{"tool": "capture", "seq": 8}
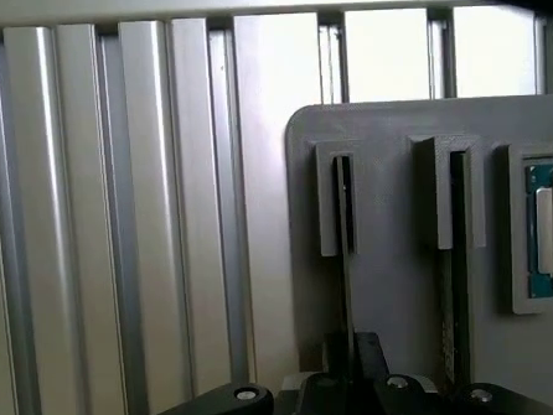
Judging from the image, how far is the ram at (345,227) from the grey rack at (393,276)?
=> 3.6 cm
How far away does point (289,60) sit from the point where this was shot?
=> 17.6 cm
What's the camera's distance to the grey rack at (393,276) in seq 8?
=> 17.0 cm
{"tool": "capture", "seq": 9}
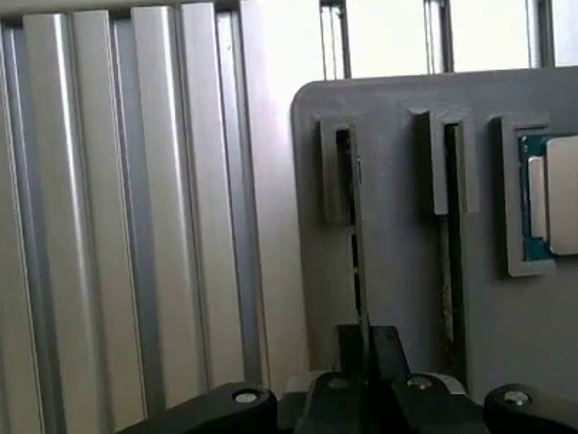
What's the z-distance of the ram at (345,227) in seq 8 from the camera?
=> 14.7 cm
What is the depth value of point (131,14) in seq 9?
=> 21.3 cm
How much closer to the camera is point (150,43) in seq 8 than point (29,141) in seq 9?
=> 3.8 cm
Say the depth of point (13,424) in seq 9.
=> 22.3 cm
